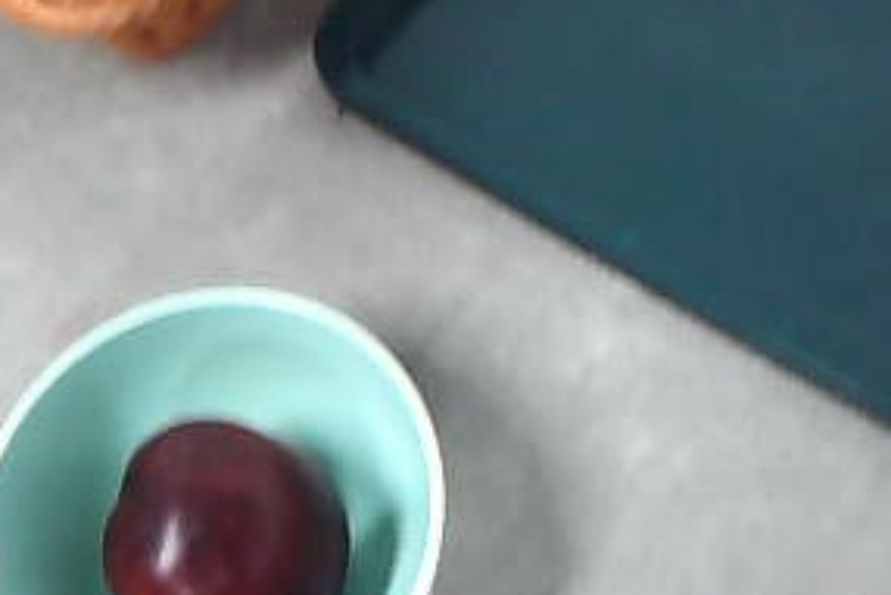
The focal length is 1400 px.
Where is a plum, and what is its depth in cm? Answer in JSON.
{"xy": [225, 546], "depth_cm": 33.5}
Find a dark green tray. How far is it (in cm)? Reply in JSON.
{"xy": [811, 98], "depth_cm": 39.8}
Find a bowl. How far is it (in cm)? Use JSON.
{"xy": [38, 453], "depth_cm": 37.9}
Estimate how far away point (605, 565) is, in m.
0.362
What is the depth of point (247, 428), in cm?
36.0
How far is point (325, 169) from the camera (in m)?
0.441
